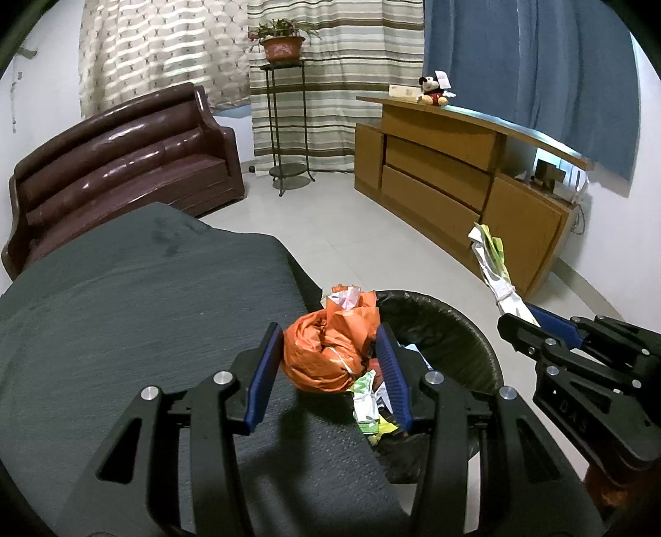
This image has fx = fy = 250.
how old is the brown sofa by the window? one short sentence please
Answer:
i can't tell how old the sofa is from a photo.
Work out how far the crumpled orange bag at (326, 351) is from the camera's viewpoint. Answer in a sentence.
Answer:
Along the camera's viewing axis, the crumpled orange bag at (326, 351) is 10.2 cm out.
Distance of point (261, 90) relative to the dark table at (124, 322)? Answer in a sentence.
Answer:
A string stretched from the dark table at (124, 322) to point (261, 90) would measure 207.4 cm.
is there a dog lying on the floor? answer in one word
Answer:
no
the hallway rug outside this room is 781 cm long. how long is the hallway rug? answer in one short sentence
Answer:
the hallway rug is 781 cm long.
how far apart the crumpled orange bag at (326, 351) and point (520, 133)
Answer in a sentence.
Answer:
distance from the crumpled orange bag at (326, 351) to point (520, 133) is roughly 90.8 cm
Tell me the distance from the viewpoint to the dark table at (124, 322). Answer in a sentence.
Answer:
Relative to the camera, the dark table at (124, 322) sits at a depth of 16.8 cm.
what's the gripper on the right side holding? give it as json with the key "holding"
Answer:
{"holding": "crumpled white and green wrapper"}
